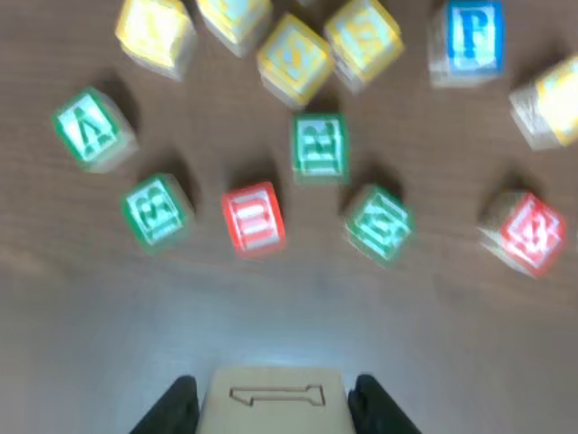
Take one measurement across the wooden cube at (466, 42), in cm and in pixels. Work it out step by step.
Real size ≈ 3.9 cm
Endpoints: (428, 42), (503, 42)
Size in pixels = 503 − 428 = 75 px
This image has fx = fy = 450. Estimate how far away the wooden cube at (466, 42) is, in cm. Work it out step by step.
Depth = focal length × real size / size in pixels = 450 × 3.9 / 75 = 23.4 cm
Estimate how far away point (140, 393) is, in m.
0.302
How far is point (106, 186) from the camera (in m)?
0.284
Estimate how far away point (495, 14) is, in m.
0.239
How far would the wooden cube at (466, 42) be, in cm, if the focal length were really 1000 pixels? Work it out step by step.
Depth = focal length × real size / size in pixels = 1000 × 3.9 / 75 = 52.0 cm
